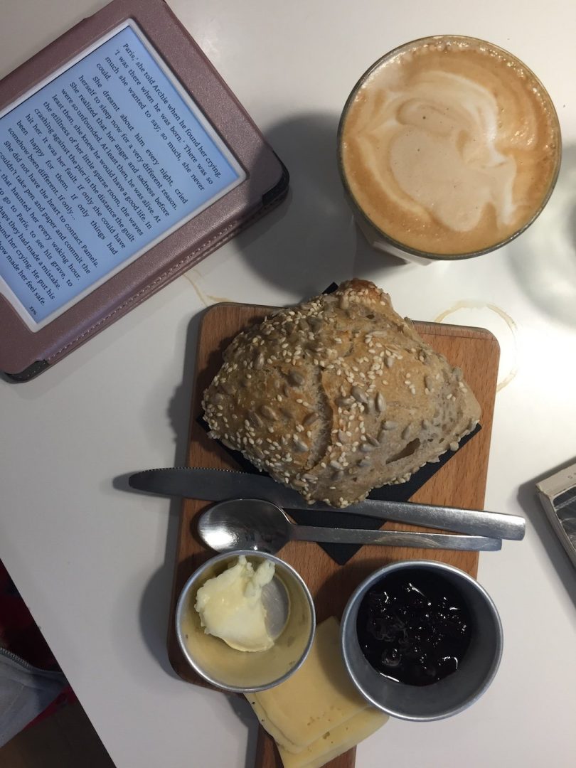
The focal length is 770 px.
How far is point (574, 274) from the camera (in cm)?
40.7
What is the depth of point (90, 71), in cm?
38.0
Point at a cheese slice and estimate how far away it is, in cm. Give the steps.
Pixel: (311, 695)
Edge pixels: (277, 742), (338, 624)
Span in the image = √((338 - 277)² + (742 - 624)²) = 133 px
Actual span ≈ 6.6 cm
Distance = focal length · actual span / span in the image = 770 · 6.6 / 133 = 38.2 cm
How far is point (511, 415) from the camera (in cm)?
40.5
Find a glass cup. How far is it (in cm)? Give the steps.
Pixel: (454, 147)
Edge pixels: (367, 240), (522, 63)
Span in the image = √((522 - 367)² + (240 - 63)²) = 235 px
Actual span ≈ 10.1 cm
Distance = focal length · actual span / span in the image = 770 · 10.1 / 235 = 33.1 cm
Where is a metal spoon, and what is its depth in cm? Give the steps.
Pixel: (281, 530)
Edge pixels: (198, 524), (500, 545)
Span in the image = √((500 - 198)² + (545 - 524)²) = 303 px
Actual span ≈ 15.1 cm
Distance = focal length · actual span / span in the image = 770 · 15.1 / 303 = 38.4 cm
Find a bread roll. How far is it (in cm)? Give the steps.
Pixel: (338, 397)
Edge pixels: (205, 392), (477, 402)
Span in the image = √((477 - 205)² + (402 - 392)²) = 272 px
Actual span ≈ 12.2 cm
Distance = focal length · actual span / span in the image = 770 · 12.2 / 272 = 34.5 cm
